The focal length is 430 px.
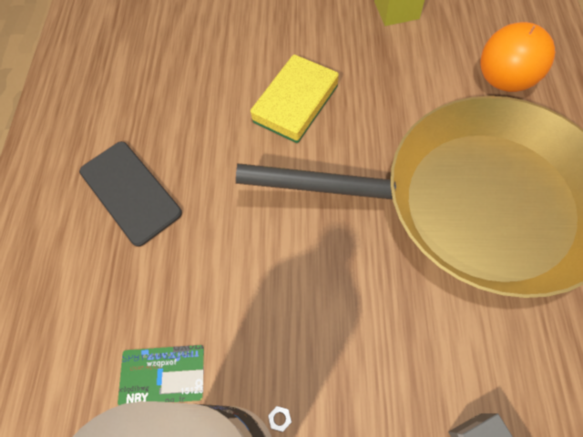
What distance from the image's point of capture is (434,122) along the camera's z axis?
50.8cm

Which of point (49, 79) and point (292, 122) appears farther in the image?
point (49, 79)

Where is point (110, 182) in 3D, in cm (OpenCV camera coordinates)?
(-22.2, -4.4, 52.9)

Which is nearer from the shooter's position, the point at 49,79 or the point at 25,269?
the point at 25,269

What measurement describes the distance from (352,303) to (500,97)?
11.68 inches

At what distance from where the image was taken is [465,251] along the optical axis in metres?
0.472

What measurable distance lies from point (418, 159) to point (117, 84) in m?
0.422

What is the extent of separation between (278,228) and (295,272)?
0.186 ft

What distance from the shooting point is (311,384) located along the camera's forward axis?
42.9 centimetres

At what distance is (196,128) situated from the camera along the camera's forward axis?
565 millimetres

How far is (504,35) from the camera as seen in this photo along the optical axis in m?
0.512

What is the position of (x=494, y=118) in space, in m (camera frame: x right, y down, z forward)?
(0.244, -0.120, 0.518)

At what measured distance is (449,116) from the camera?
511 mm

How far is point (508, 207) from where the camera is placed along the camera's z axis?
0.491 metres

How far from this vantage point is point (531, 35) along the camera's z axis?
0.500m

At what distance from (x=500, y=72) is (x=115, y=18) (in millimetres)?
554

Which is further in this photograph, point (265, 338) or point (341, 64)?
point (341, 64)

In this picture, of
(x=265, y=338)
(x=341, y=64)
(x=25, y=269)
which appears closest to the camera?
(x=265, y=338)

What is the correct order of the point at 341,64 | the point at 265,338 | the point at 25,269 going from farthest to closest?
the point at 341,64 → the point at 25,269 → the point at 265,338

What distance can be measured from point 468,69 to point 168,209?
1.427 ft

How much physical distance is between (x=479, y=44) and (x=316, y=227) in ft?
1.169

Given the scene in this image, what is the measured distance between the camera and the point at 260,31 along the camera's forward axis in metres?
0.630

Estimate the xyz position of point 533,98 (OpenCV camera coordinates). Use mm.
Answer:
(312, -154, 555)
